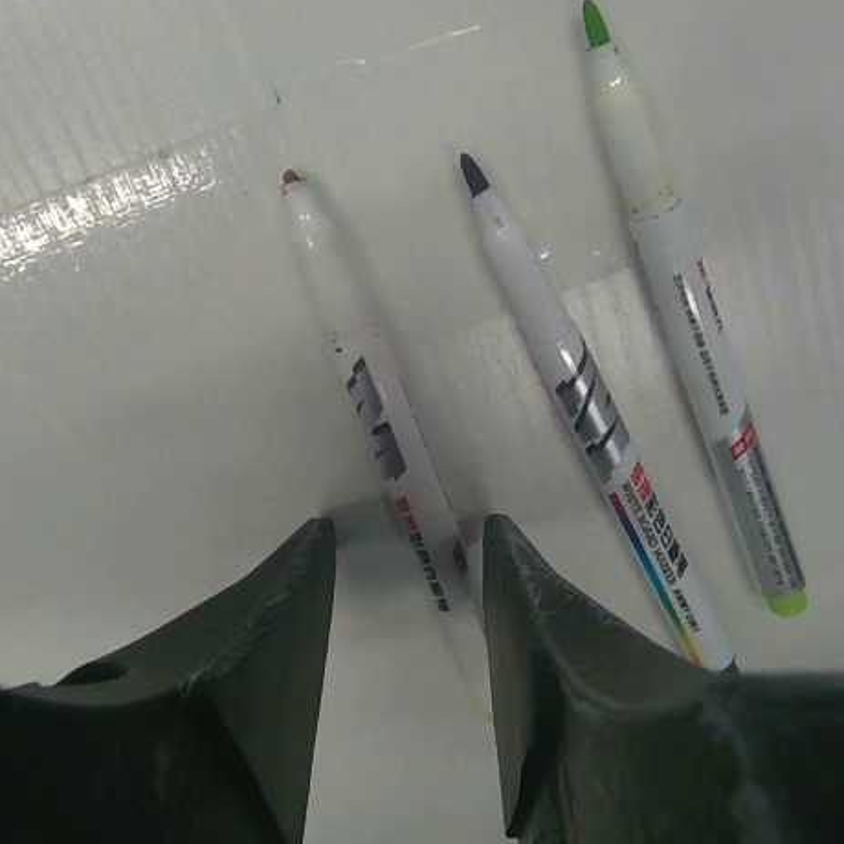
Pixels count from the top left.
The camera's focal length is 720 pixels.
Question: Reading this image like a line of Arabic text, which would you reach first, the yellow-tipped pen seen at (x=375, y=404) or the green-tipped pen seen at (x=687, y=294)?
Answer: the green-tipped pen

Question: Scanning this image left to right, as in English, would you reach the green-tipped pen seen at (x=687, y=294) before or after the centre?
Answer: after

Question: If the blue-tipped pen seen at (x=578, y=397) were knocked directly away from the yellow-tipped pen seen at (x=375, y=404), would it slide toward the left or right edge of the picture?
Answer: right

